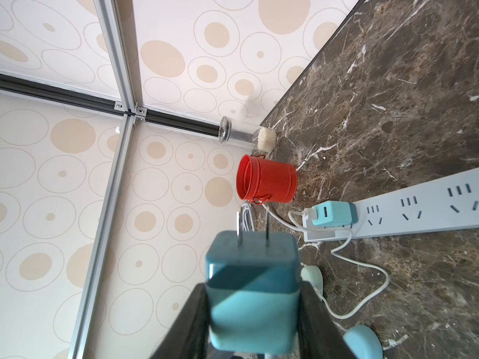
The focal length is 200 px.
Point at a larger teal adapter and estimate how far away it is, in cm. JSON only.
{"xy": [251, 266], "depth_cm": 8.2}
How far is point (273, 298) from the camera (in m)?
0.083
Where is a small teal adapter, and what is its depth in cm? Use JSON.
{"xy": [335, 212], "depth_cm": 25.3}
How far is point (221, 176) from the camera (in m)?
0.754
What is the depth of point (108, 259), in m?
0.555
